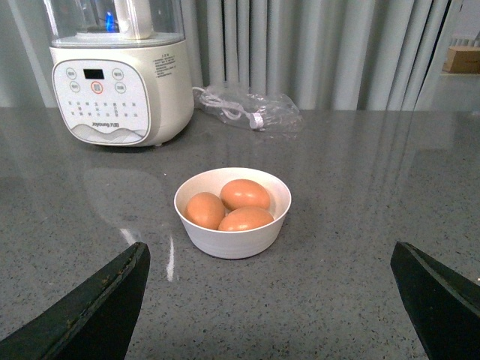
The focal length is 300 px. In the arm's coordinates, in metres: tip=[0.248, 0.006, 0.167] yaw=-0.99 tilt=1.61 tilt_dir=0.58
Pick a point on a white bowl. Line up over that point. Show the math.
White bowl: at (234, 244)
Going straight down, the gripper lands: below the image
Gap right in the image ≈ -0.018 m
Gap up in the image ≈ 0.137 m
Image right, in the arm's axes = (cos(yaw), sin(yaw)) = (cos(-0.99), sin(-0.99)) = (0.549, -0.836)
Image up, in the arm's axes = (-sin(yaw), cos(yaw)) = (0.836, 0.549)
Move = gap right × image right + gap up × image up = -0.018 × (0.549, -0.836) + 0.137 × (0.836, 0.549) = (0.105, 0.090) m
Goal = tip + move = (0.248, 0.006) + (0.105, 0.090) = (0.353, 0.096) m
Distance to move = √(0.105² + 0.090²) = 0.138 m
Lined up before moving (within 0.02 m)? 0.138 ≥ 0.02, so no
